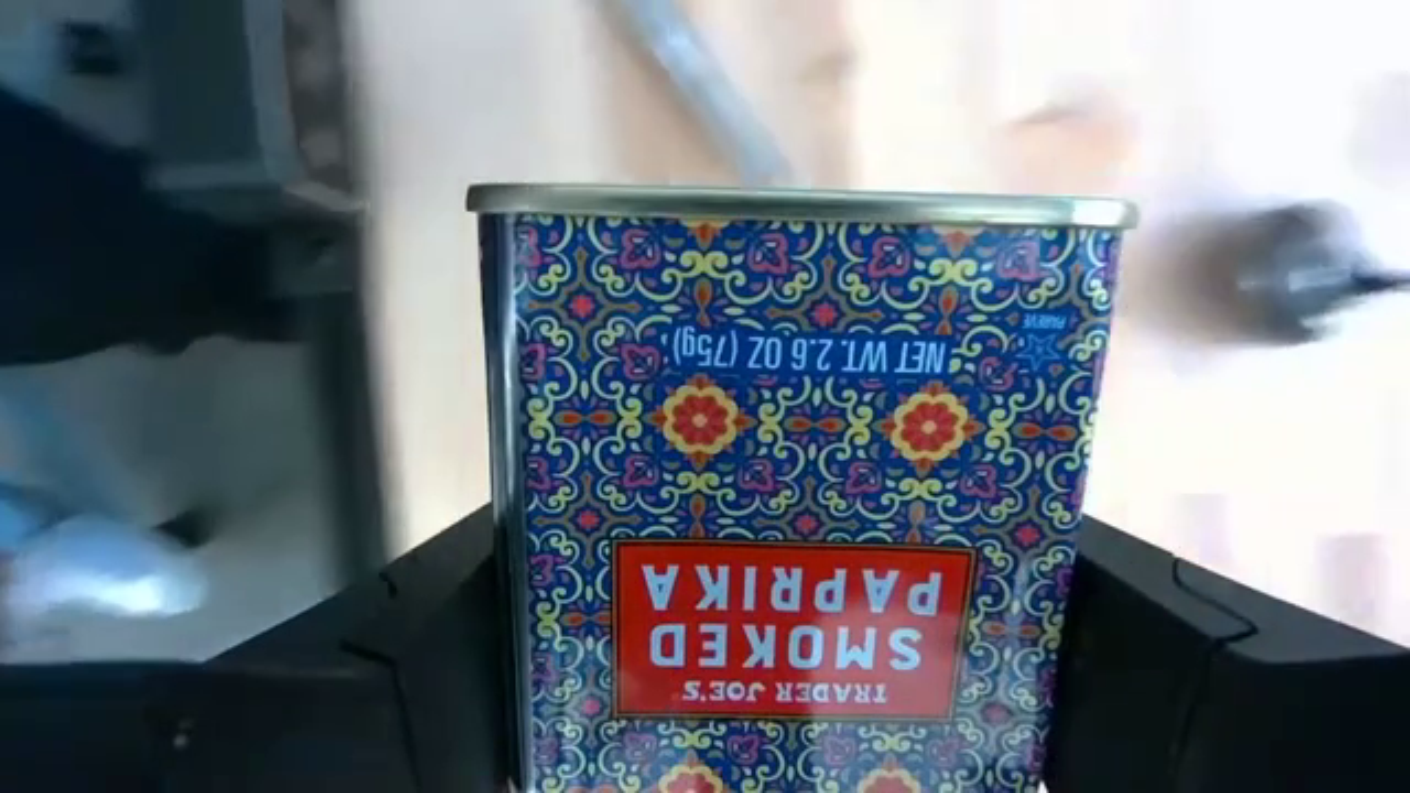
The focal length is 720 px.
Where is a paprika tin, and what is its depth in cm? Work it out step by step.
Position in the image: (798, 476)
Edges: (492, 487), (1085, 487)
Size in pixels = 1085 - 492 = 593 px
True size ~ 5.8 cm
Depth = focal length * true size / size in pixels = 720 * 5.8 / 593 = 7.0 cm
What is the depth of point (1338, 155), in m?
0.231
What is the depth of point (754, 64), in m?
0.205
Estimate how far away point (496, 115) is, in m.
0.197
